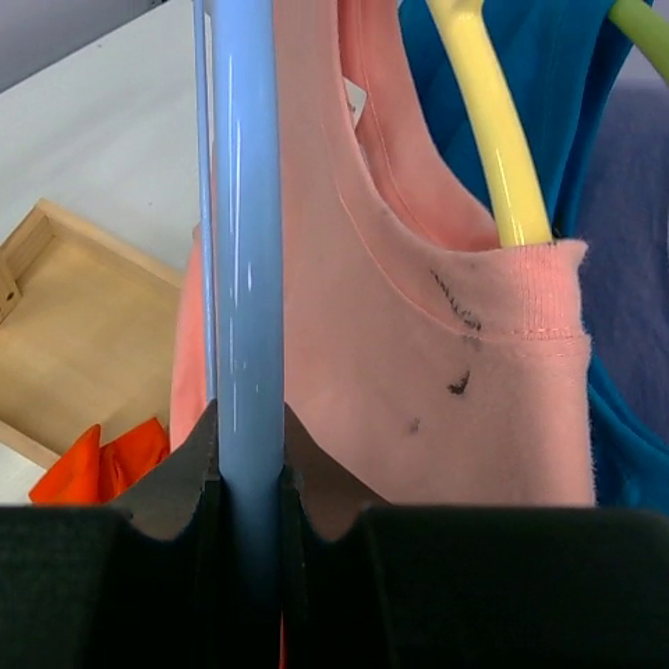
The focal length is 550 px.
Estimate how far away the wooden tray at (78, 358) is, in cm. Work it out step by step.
Physical size ≈ 23.7 cm
Edges: (2, 443), (121, 242)
Size in pixels = √((121 - 2)² + (443 - 242)²) = 234 px
Distance from the camera = focal length × physical size / size in pixels = 550 × 23.7 / 234 = 55.7 cm
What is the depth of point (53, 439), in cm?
55.6
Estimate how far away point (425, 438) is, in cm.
15.4
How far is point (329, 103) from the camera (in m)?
0.21
